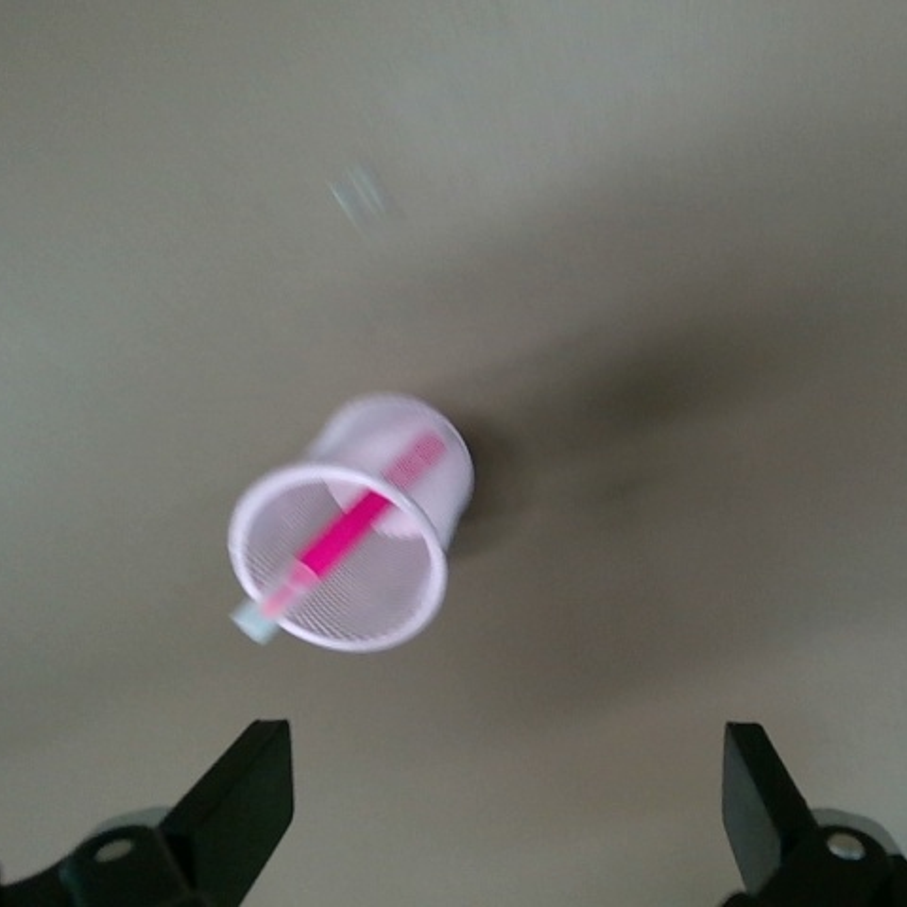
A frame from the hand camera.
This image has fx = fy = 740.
**Give me the in-plane correction for aiming the gripper at the pink marker. Report lengths in metres. A rough figure will do. Reply in plain English.**
Move the gripper 0.09 m left and 0.01 m up.

**how far is the pink marker in front of gripper along the direction its pointing
Report lengths in metres. A rough figure will do. Reply in plain English.**
Roughly 0.18 m ahead of the tips.

